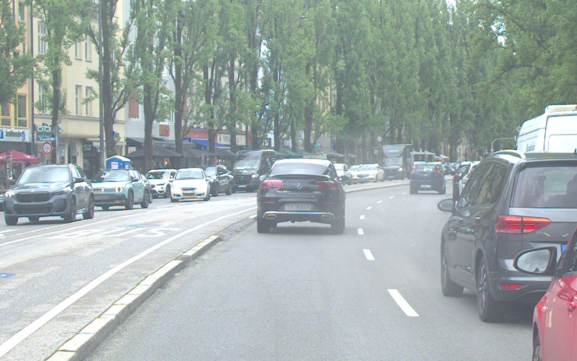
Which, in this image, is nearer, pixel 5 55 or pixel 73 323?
pixel 73 323

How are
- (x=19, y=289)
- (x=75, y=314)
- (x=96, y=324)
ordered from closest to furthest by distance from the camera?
(x=96, y=324)
(x=75, y=314)
(x=19, y=289)

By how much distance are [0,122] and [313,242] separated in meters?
46.7

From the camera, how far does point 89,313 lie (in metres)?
13.9

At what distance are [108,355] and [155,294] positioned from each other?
14.6ft

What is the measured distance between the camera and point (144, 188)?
55921mm

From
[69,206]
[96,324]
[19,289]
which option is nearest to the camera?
[96,324]

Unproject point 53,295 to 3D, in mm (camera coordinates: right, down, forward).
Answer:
(-2473, 1205, 15942)

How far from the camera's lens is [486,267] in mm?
14683

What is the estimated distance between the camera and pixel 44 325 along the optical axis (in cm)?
1275

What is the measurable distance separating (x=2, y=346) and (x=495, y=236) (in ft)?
15.3

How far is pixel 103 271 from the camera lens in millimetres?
19364

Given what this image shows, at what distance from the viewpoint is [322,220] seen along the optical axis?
3157cm

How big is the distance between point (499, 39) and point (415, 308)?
55727 mm

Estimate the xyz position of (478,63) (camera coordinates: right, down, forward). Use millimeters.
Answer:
(8876, -5416, 70665)

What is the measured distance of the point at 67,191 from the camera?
133 feet

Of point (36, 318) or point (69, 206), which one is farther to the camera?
point (69, 206)

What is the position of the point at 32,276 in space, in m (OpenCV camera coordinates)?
(-3.12, 1.16, 18.44)

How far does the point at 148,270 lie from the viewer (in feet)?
63.3

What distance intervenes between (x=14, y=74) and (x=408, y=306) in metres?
58.8

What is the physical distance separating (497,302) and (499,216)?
789mm

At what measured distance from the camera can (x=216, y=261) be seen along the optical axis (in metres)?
22.6

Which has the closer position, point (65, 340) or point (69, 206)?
point (65, 340)
